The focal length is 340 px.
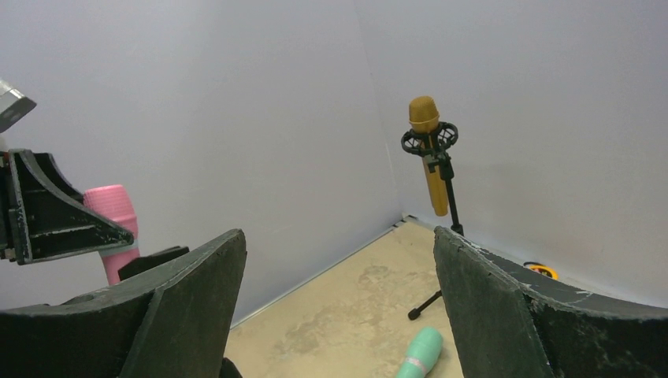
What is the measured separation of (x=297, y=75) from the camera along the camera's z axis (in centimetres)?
75.1

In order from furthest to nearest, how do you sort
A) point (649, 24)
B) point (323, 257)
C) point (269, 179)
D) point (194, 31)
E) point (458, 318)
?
point (323, 257) > point (269, 179) > point (194, 31) > point (649, 24) > point (458, 318)

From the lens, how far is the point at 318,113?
0.797 meters

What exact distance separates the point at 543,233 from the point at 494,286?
631mm

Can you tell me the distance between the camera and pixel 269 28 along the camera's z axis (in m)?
0.700

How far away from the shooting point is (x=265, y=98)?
72.7 cm

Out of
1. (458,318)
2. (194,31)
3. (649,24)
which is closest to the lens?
(458,318)

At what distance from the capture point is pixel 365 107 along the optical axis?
0.856 metres

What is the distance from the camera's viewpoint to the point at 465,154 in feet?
2.287

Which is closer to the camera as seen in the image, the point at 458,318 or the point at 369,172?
the point at 458,318

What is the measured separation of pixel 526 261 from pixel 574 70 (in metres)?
0.377

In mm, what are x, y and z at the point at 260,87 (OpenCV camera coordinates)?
(-168, -224, 717)

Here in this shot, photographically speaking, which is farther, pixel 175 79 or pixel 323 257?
pixel 323 257

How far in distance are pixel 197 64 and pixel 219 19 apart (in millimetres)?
97

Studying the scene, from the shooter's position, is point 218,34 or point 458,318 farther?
point 218,34

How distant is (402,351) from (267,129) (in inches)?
20.10

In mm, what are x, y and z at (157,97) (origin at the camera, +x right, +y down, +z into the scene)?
(-339, -178, 627)

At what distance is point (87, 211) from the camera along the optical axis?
1.053 ft

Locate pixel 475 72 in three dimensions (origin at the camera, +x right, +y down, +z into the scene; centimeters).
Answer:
(23.5, -21.2, 59.4)

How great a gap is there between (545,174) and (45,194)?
2.174 ft

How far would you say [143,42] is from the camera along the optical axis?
0.598 m

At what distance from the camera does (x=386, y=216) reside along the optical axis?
0.969m

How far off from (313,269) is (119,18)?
655 mm
